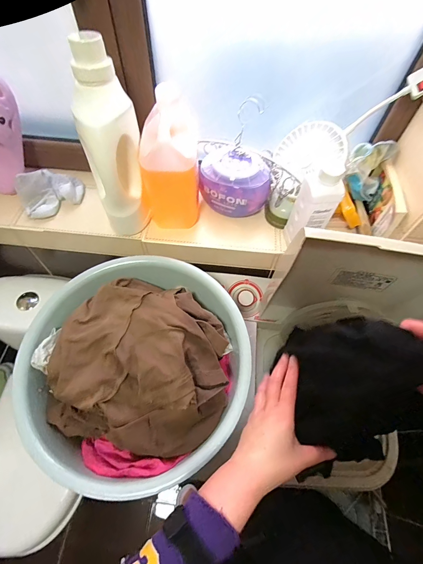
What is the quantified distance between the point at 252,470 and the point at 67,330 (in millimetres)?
341

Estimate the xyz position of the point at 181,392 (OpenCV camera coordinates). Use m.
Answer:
(-0.043, 0.161, 0.411)

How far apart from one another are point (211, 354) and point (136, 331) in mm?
128

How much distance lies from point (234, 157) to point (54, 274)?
581 millimetres

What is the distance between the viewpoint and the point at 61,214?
2.182ft

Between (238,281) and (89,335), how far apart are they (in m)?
0.36

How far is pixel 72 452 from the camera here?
0.46 m

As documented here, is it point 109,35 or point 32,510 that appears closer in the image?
point 109,35

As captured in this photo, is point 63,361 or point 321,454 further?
point 63,361

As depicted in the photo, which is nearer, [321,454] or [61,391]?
[321,454]

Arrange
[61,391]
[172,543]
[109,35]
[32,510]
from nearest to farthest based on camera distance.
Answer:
[172,543]
[61,391]
[109,35]
[32,510]

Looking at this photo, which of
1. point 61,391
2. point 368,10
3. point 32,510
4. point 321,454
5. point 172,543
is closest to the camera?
point 172,543

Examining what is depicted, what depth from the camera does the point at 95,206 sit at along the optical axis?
700 mm

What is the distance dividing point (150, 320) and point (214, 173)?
340mm

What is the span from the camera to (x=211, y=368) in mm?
468

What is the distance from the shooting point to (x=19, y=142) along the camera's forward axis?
24.43 inches

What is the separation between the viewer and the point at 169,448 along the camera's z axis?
16.86 inches

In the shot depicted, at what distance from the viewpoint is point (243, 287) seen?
0.68 meters

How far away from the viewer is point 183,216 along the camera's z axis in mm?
629

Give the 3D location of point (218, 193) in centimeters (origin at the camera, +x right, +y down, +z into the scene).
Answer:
(1.5, -19.3, 61.7)

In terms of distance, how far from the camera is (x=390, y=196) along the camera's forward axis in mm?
577

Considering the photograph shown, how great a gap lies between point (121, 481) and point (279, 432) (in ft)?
0.81

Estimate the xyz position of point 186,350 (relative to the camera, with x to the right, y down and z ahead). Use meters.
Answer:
(-0.039, 0.108, 0.442)
